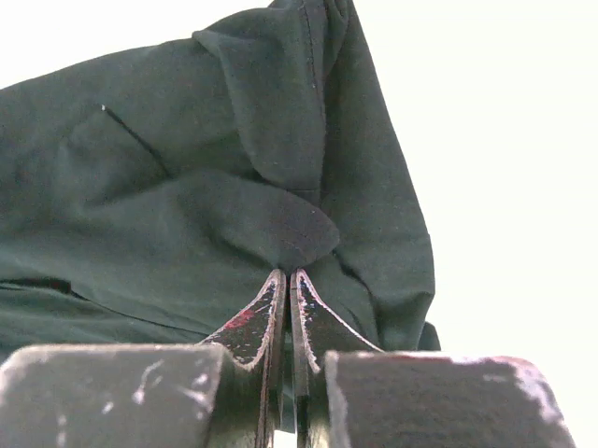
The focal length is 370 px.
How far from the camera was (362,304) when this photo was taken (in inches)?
7.47

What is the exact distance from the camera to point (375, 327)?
0.632 feet

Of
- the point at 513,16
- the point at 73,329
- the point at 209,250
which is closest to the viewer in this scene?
the point at 513,16

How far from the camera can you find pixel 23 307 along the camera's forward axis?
0.24m

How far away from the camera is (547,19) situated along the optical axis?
0.15 metres

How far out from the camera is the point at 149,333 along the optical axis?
227mm

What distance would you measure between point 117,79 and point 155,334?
0.15m

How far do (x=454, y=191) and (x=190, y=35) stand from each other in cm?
15.9

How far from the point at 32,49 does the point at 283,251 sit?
19.1 cm

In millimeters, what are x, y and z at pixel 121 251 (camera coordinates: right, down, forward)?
(-102, 14, 209)

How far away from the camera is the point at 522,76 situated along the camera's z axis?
16.2cm

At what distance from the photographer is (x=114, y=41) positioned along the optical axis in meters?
0.20

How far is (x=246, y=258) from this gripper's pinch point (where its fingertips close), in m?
0.05

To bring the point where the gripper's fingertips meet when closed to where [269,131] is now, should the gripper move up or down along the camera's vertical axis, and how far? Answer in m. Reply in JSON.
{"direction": "up", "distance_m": 0.065}

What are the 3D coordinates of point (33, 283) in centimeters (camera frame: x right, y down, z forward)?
(-17.5, 3.7, 23.8)

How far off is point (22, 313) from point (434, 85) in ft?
0.93

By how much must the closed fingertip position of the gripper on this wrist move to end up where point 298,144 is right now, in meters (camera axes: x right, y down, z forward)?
(0.004, -0.059, 0.021)

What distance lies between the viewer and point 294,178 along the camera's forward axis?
17.5 centimetres

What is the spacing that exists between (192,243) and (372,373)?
0.577ft

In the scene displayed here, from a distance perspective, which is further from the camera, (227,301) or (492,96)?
(227,301)

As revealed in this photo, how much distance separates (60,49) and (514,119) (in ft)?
0.81

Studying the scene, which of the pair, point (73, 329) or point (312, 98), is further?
point (73, 329)

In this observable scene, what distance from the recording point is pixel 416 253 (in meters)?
0.18

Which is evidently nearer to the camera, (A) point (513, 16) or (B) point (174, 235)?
(A) point (513, 16)

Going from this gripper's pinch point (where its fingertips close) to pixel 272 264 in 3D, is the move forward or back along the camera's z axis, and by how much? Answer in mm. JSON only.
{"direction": "forward", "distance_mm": 31}

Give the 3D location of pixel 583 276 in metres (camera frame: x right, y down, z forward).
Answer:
(0.150, 0.026, 0.190)

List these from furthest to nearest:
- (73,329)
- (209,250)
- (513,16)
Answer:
(73,329) > (209,250) > (513,16)
